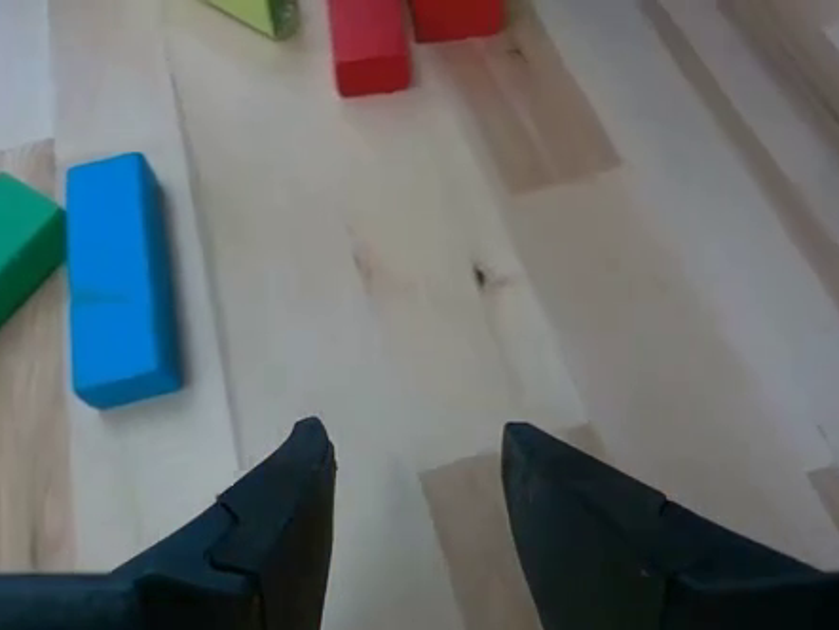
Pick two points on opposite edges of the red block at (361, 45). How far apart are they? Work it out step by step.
Real size: about 2.5 cm
Edges: (332, 49), (408, 40)
Size in the image = sqrt((408 - 332)^2 + (49 - 40)^2) = 77 px
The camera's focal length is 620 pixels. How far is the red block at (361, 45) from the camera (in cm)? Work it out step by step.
Depth = focal length * real size / size in the image = 620 * 2.5 / 77 = 20.1 cm
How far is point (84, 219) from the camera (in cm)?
17.7
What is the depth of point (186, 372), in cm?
17.0
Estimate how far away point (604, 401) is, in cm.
15.8
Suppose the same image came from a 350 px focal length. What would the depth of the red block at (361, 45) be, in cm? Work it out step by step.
Depth = focal length * real size / size in the image = 350 * 2.5 / 77 = 11.4 cm
